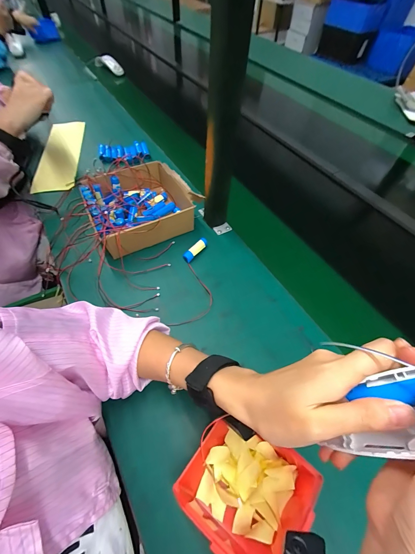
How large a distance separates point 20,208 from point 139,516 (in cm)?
74.4

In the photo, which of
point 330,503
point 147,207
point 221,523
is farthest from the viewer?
point 147,207

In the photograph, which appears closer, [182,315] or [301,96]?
[182,315]

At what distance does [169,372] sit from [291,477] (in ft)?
0.693

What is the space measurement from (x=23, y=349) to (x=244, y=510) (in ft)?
1.041

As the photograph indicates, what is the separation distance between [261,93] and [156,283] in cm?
145.7

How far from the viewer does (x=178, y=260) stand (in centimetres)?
52.3

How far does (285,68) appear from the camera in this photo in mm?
1228

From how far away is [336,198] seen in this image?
3.481 ft

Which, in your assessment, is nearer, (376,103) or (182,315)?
(182,315)

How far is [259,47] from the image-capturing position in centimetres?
110.7

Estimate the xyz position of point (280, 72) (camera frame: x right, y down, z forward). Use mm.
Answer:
(379, -1056, 1251)

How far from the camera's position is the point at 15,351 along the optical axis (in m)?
0.192

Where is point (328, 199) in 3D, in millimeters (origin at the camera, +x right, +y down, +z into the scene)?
(533, -342, 1070)

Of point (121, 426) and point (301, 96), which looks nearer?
point (121, 426)

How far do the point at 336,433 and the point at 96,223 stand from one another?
1.629ft

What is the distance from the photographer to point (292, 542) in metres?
0.185

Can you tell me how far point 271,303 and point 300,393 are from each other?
0.328 metres

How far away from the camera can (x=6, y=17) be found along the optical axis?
1.026 meters

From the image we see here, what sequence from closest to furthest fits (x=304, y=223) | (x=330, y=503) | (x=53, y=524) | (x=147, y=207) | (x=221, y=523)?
(x=53, y=524), (x=330, y=503), (x=221, y=523), (x=147, y=207), (x=304, y=223)

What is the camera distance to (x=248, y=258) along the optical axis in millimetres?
563

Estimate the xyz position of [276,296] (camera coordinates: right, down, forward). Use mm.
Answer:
(145, 41, 513)

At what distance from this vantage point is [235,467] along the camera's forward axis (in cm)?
31.9
